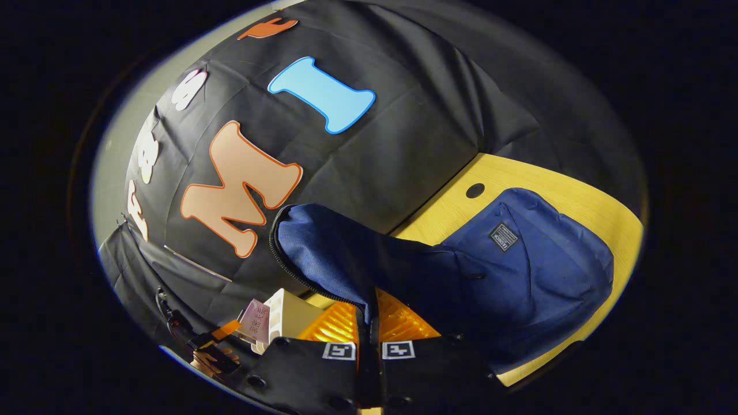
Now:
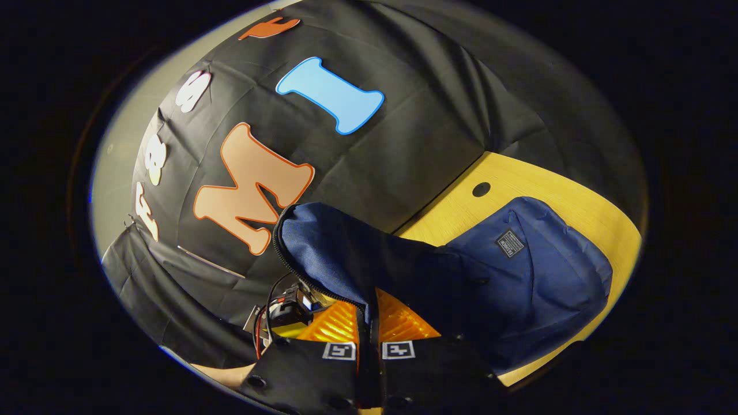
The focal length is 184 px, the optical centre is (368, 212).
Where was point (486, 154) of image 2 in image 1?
[479, 156]
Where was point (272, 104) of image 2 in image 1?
[263, 102]
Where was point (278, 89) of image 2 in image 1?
[270, 88]
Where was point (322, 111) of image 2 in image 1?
[312, 110]
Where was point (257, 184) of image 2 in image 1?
[244, 184]
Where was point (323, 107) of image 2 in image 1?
[313, 106]
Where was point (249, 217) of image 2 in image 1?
[235, 218]
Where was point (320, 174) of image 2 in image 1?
[308, 174]
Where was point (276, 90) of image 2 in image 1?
[268, 89]
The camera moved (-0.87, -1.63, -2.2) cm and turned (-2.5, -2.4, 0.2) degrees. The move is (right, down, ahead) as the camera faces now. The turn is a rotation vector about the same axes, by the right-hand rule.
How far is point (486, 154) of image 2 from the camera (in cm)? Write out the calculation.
In image 1: (479, 156)
Lens distortion: too large to triangulate
Depth by eye ≈ 53.1 cm
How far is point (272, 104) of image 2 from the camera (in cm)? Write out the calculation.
In image 1: (263, 102)
Lens distortion: too large to triangulate
Depth by eye ≈ 40.3 cm
